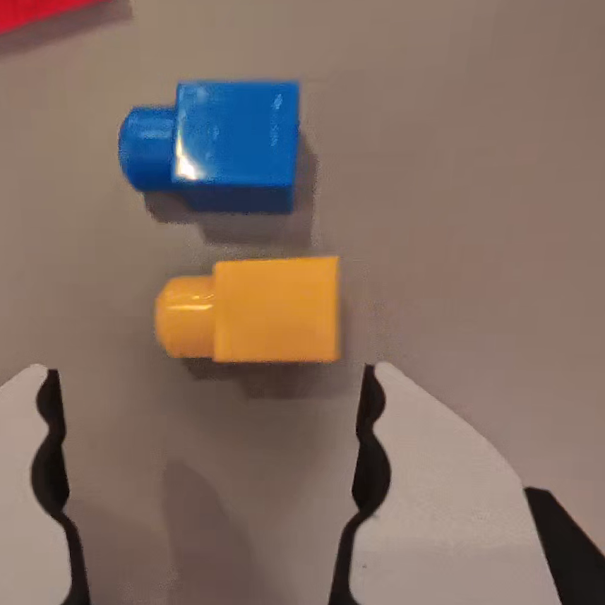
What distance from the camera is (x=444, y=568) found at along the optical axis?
7.3 centimetres

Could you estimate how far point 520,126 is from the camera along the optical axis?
0.221 metres

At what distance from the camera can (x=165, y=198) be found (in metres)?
0.217

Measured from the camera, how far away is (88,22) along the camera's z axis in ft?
0.740

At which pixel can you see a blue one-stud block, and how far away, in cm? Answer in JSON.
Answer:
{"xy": [218, 147], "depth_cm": 18.7}

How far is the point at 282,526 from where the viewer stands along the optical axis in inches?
7.85

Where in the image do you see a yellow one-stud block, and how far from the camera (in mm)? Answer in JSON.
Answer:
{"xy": [255, 310], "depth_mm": 180}

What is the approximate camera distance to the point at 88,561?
0.642ft
